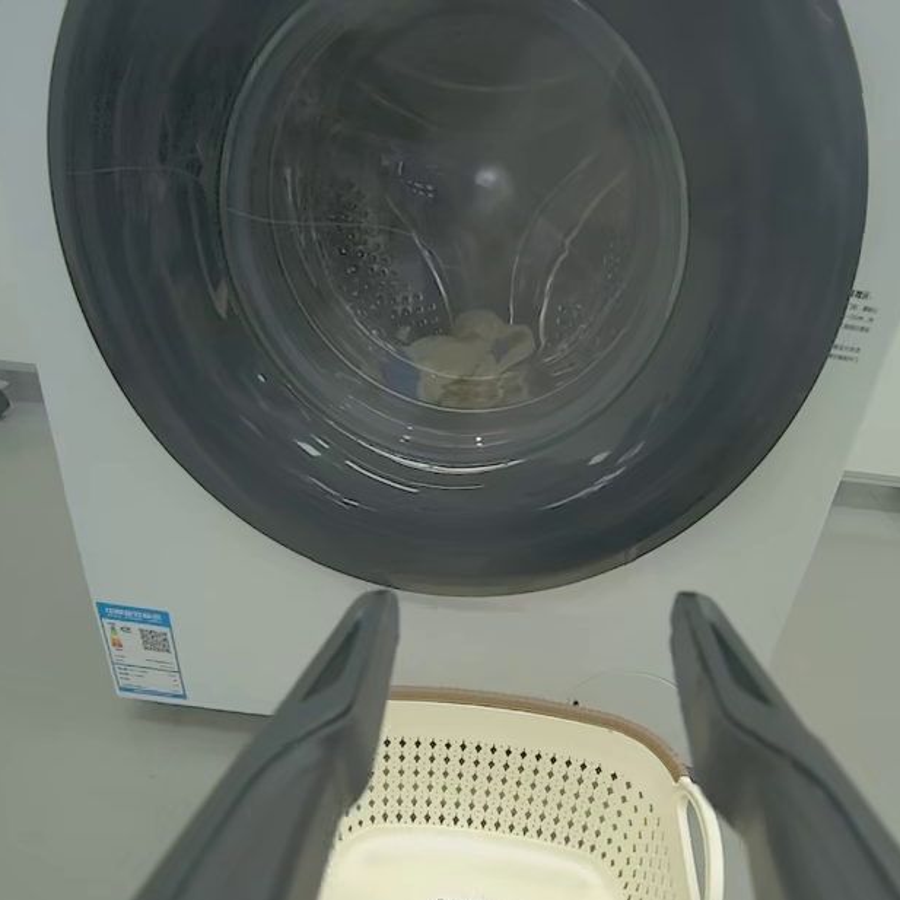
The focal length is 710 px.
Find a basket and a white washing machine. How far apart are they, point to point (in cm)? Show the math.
Basket: at (514, 833), depth ≈ 58.9 cm
White washing machine: at (468, 253), depth ≈ 46.6 cm
Gap in the image plane ≈ 44.1 cm
Depth gap = 58.9 − 46.6 = 12.3 cm
Total distance = √(gap in the image plane² + depth gap²) = √(44.1² + 12.3²) = 45.8 cm
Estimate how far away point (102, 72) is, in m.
0.375
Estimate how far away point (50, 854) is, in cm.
54.5
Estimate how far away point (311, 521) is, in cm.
50.1
